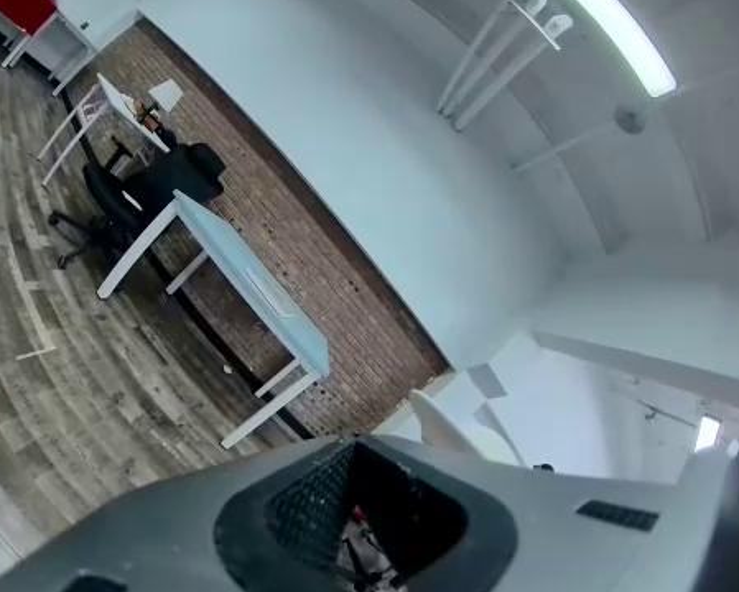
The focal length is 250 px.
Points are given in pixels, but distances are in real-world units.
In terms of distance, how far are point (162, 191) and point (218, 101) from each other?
46.75 inches

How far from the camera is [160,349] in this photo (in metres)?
1.26

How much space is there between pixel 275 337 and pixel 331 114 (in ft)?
6.41

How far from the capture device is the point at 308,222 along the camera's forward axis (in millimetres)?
1992

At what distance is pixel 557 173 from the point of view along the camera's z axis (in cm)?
184.5

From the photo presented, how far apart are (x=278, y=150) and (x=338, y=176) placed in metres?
0.54

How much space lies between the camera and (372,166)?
1923mm

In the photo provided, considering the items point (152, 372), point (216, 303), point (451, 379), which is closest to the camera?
point (152, 372)

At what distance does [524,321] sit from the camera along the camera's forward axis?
6.782 feet

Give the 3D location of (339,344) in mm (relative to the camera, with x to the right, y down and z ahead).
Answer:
(-251, 414, 2075)

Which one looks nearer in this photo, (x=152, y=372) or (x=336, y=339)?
(x=152, y=372)

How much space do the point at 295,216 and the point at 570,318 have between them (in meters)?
2.44

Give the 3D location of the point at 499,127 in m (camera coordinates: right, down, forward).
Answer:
(1.241, -1.618, 2.005)

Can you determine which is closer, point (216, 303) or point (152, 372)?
point (152, 372)

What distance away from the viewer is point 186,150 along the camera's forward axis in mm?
1510

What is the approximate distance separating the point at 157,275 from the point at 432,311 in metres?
2.40

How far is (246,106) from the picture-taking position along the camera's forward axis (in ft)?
5.60

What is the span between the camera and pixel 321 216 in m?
2.01

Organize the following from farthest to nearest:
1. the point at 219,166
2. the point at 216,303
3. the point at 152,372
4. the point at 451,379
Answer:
the point at 451,379, the point at 216,303, the point at 219,166, the point at 152,372

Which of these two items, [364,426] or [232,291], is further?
[364,426]

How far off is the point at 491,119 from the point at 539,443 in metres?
3.48

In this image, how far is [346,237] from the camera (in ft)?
6.73

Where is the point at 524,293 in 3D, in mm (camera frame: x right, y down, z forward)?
(1513, -39, 2236)
